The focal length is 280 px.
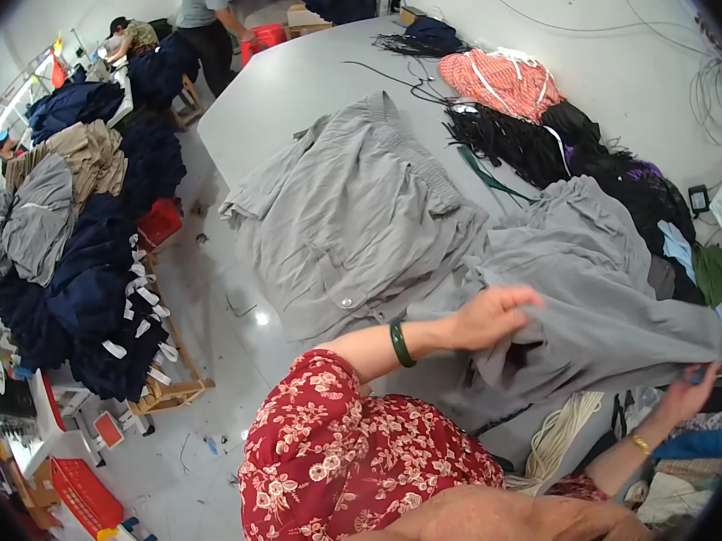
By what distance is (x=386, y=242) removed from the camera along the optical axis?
20.34 inches

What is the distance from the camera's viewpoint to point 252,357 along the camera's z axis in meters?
1.266

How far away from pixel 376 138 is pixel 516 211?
37.0cm

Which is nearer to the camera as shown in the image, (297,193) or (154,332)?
(297,193)

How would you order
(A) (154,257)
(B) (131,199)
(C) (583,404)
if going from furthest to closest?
1. (A) (154,257)
2. (B) (131,199)
3. (C) (583,404)

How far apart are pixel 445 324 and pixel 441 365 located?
0.263 m

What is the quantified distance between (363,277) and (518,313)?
296 millimetres

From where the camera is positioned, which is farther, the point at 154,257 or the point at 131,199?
the point at 154,257

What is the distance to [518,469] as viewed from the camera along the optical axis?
0.427 metres

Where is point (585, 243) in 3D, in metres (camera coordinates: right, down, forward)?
(0.373, -0.042, 0.348)

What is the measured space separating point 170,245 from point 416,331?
1.585 m

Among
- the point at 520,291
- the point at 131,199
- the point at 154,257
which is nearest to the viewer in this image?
the point at 520,291

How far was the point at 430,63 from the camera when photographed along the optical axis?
2.684 ft

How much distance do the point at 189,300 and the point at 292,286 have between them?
110.1cm

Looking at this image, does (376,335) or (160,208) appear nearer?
(376,335)

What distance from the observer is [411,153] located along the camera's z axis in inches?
22.86

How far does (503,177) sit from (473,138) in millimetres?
141

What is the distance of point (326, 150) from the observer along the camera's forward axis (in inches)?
22.64

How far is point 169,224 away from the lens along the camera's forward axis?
1370 mm

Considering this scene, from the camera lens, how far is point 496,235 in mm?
497

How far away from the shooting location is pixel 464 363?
1.653 ft

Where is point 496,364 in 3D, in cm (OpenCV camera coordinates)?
(17.3, 12.1, 31.1)

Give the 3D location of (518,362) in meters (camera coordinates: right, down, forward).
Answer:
(0.253, 0.149, 0.375)
